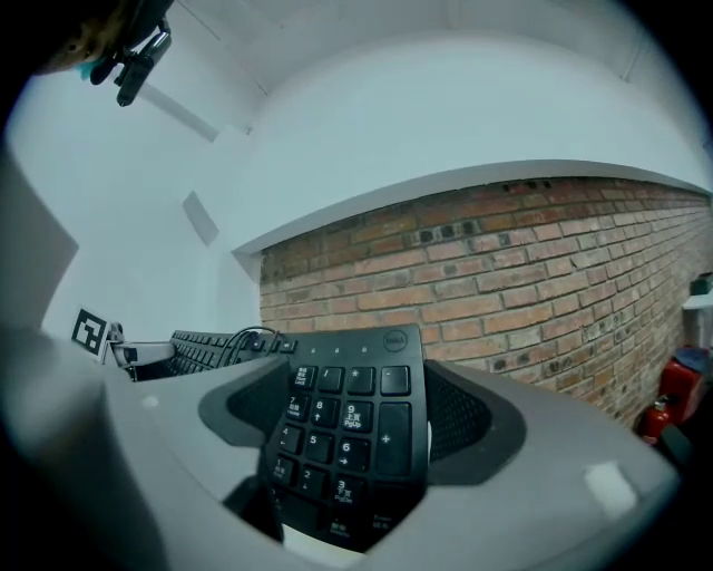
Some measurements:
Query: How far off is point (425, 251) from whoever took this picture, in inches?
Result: 18.8
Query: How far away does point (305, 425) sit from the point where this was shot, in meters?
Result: 0.075
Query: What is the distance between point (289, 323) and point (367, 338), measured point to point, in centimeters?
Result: 59.9
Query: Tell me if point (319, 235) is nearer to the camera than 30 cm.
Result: No
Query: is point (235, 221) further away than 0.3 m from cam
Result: Yes
